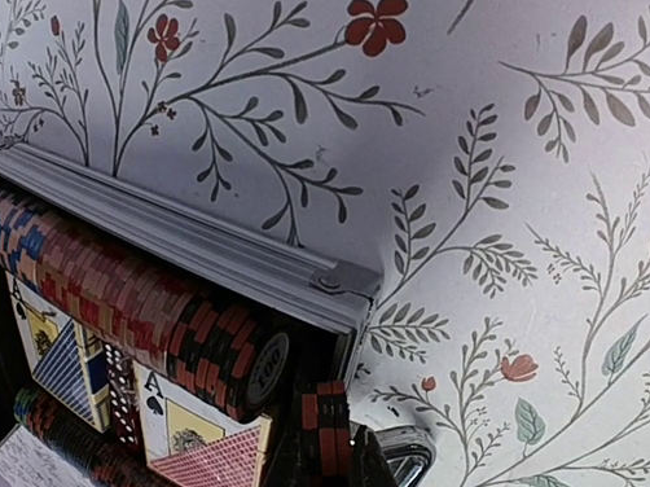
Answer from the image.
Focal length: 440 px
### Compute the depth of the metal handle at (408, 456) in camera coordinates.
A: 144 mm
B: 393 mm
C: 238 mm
A

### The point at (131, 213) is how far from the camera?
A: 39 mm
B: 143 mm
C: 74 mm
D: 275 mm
B

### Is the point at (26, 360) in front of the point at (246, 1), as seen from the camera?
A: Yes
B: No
B

